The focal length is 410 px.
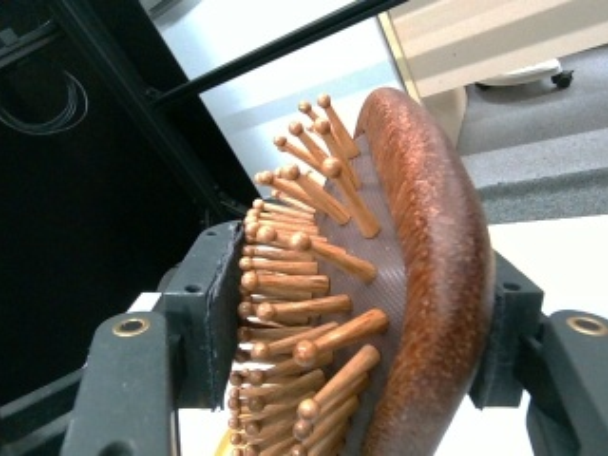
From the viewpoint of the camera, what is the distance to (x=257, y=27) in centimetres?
128.7

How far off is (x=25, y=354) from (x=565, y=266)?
52.73 inches

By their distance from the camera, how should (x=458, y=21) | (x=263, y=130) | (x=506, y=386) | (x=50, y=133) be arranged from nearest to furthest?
1. (x=506, y=386)
2. (x=458, y=21)
3. (x=50, y=133)
4. (x=263, y=130)

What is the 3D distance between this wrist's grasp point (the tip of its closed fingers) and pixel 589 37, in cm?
125.6

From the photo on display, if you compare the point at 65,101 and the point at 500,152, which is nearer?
the point at 65,101

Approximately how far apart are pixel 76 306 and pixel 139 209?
378mm

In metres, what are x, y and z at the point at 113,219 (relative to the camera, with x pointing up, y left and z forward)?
(0.029, 0.641, 1.375)

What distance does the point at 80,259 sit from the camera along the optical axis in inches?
50.90

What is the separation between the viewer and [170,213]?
60.63 inches

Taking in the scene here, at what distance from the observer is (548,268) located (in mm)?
301

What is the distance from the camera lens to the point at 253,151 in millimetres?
1672

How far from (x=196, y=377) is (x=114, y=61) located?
1391 millimetres

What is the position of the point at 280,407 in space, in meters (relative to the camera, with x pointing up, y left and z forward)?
(-0.037, 0.005, 0.085)

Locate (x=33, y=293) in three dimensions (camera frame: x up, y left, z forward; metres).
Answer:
(-0.190, 0.784, 1.178)

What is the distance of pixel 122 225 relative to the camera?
140.1cm

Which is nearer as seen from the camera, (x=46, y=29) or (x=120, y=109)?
(x=46, y=29)

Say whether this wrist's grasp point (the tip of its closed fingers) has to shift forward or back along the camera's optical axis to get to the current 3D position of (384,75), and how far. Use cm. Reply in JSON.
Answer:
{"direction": "forward", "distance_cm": 114.3}

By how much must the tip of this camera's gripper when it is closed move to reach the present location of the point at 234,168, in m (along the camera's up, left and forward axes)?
(0.217, 0.252, 1.340)

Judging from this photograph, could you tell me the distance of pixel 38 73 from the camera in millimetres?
1227

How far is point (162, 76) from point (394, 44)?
2.362 ft

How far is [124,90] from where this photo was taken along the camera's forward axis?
1.27 meters

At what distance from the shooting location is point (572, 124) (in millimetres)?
1358

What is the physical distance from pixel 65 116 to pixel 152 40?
0.36m

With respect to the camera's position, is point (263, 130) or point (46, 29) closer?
point (46, 29)

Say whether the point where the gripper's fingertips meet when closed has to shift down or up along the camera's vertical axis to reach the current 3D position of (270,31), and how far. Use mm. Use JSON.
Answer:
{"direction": "up", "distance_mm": 618}

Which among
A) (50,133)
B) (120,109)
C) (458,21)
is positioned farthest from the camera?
(120,109)

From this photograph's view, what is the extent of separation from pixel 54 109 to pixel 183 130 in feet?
1.27
